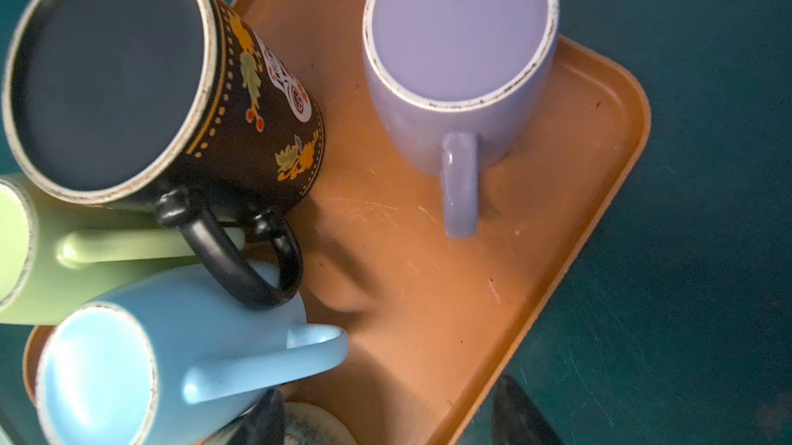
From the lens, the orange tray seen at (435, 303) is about 0.21 m away.
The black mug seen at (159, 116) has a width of 0.08 m.
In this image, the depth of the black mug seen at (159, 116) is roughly 0.13 m.
